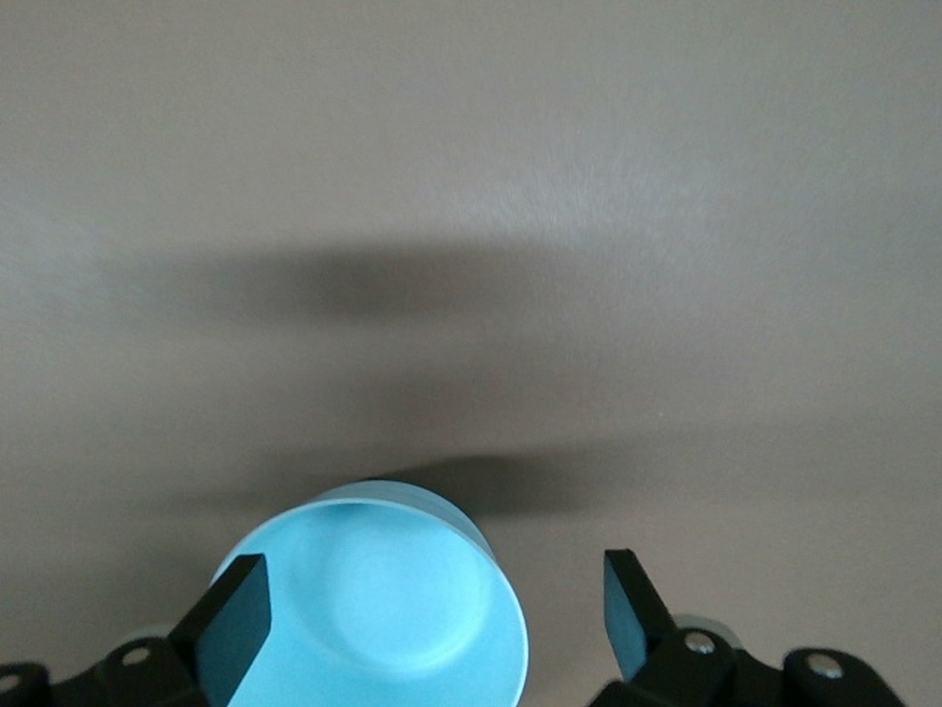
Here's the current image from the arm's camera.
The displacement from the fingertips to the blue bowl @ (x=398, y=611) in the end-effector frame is 2 centimeters left, 6 centimeters down and 8 centimeters forward.
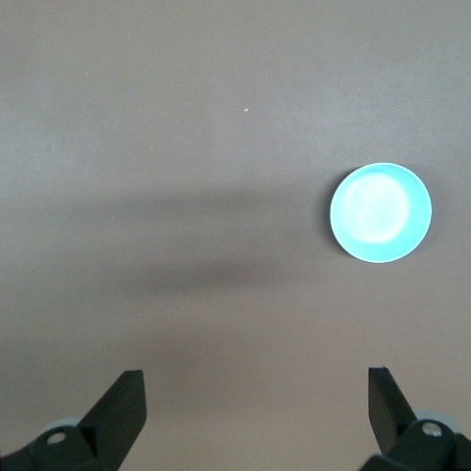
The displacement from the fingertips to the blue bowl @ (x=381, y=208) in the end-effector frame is 14 centimeters right, 6 centimeters up and 33 centimeters forward.
